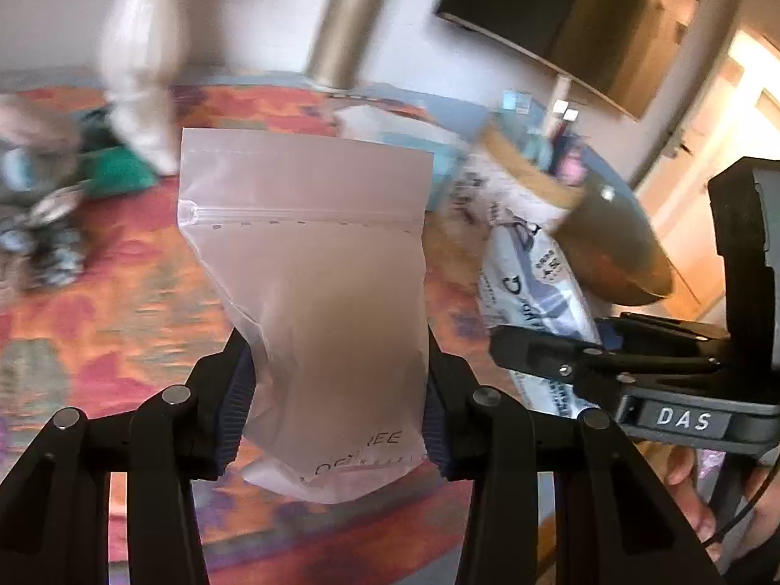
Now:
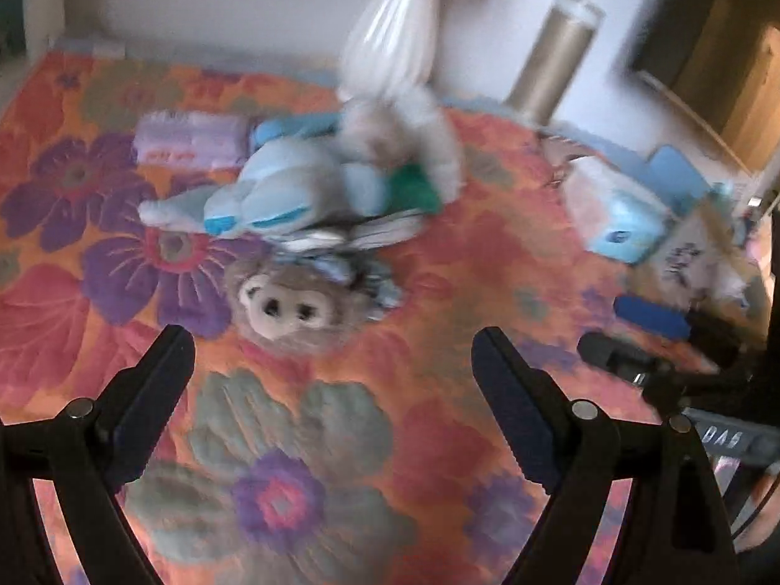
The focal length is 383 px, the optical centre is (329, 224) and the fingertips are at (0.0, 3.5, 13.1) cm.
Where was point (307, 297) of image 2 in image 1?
out of view
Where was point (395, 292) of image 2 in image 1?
[70, 257]
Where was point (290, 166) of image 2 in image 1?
out of view
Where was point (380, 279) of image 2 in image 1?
[61, 246]
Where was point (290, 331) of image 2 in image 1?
out of view
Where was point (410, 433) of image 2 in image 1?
[85, 382]
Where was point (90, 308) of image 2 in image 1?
out of view
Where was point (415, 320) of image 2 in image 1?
[108, 283]
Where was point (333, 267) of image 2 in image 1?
[10, 239]
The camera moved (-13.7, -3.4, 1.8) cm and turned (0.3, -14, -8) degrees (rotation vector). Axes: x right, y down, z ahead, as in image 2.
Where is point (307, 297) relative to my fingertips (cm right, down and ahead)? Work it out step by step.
In image 1: out of view, so can't triangulate
Estimated depth ~ 15.9 cm
Right of the camera = (x - centre x) * depth / focal length = (307 - 329) * 15.9 / 383 = -0.9 cm
Down from the camera = (y - centre y) * depth / focal length = (297 - 224) * 15.9 / 383 = 3.0 cm
From the fingertips = (right, down, depth) - fingertips = (-0.9, 3.0, 15.9) - (0.0, 3.5, 13.1) = (-0.9, -0.5, 2.8) cm
Between the fingers? no
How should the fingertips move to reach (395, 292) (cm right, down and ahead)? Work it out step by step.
In image 1: (70, 257)
Lens distortion: too large to triangulate
Estimated depth ~ 20.2 cm
Right of the camera = (x - centre x) * depth / focal length = (395 - 329) * 20.2 / 383 = 3.5 cm
Down from the camera = (y - centre y) * depth / focal length = (292 - 224) * 20.2 / 383 = 3.6 cm
From the fingertips = (right, down, depth) - fingertips = (3.5, 3.6, 20.2) - (0.0, 3.5, 13.1) = (3.5, 0.1, 7.1) cm
Between the fingers? no
